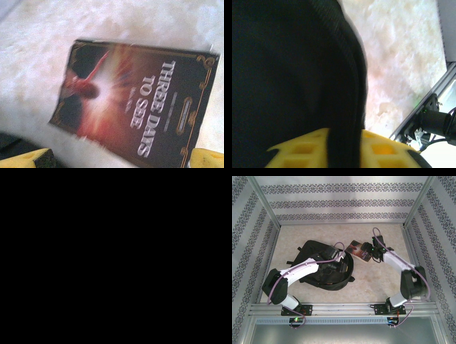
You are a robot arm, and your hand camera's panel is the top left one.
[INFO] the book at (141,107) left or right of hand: right
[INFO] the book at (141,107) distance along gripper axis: 10cm
